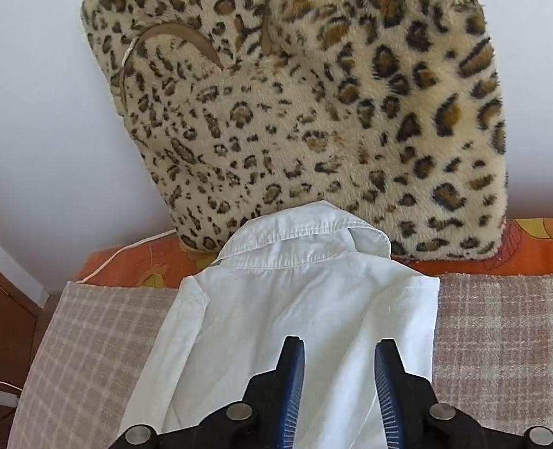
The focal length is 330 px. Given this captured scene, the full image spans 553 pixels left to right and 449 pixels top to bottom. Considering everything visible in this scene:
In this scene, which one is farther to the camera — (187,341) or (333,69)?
(187,341)

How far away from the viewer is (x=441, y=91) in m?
0.19

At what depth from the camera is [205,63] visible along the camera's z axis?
0.27m

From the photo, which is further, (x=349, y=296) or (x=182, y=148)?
(x=182, y=148)

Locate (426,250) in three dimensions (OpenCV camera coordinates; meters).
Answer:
(0.120, 0.019, 0.248)

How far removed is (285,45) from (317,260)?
0.562 ft

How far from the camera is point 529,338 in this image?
172 mm

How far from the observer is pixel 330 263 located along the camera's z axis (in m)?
0.26

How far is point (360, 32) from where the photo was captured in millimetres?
194

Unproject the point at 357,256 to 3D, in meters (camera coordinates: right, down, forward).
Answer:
(0.061, 0.024, 0.247)

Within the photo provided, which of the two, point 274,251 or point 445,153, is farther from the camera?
point 274,251

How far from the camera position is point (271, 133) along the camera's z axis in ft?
0.91

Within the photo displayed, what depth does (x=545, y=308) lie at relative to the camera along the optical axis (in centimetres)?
17.9

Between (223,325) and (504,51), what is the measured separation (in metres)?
0.38

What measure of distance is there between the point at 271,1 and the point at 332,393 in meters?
0.28

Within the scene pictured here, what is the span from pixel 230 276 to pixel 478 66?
27.4 centimetres

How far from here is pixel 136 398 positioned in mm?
275
